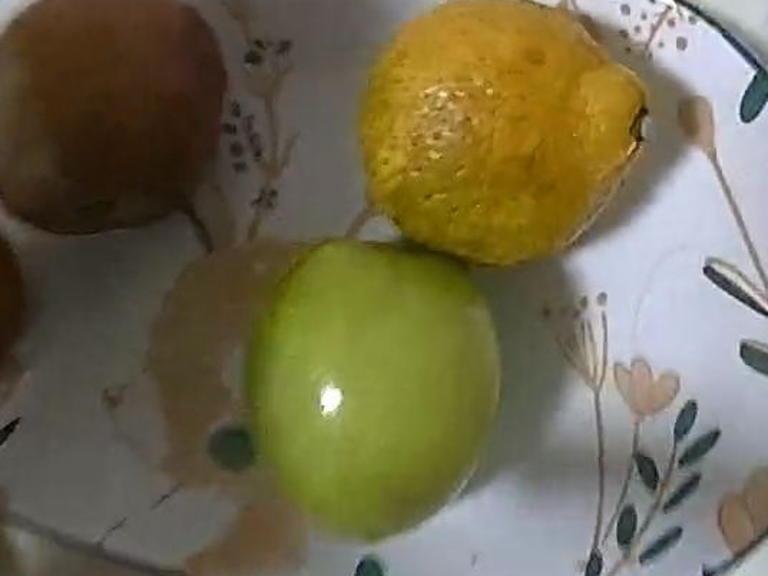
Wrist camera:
[request] To grasp the green fruit @ (377, 353), what opening width is needed? Use centimeters. Round it.
[reply] 5 cm.
[request] the yellow fruit @ (496, 121) broader than 3.9 cm
[reply] Yes.
[request] Find the depth of the green fruit @ (377, 353). Use centimeters. Round it.
[reply] 16 cm.
[request] How far apart are the green fruit @ (377, 353) and the yellow fruit @ (496, 121) in real space, point to point? Use centimeters. Round it.
[reply] 5 cm.
[request] Can you tell how far the yellow fruit @ (496, 121) is from the camera? Use centimeters. Round it.
[reply] 16 cm.
